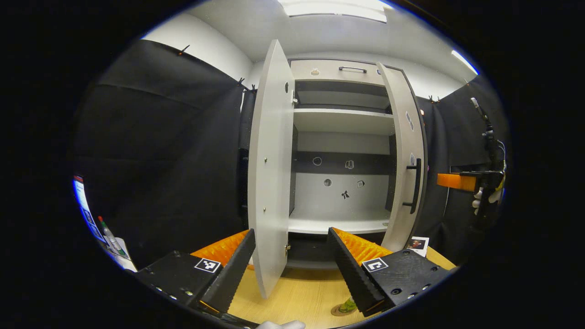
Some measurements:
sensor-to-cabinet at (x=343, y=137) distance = 68.3cm.
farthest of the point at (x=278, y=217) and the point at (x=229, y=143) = The point at (x=229, y=143).
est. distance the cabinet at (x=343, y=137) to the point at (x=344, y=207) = 40.0cm.
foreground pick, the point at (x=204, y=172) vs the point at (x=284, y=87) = The point at (x=284, y=87).
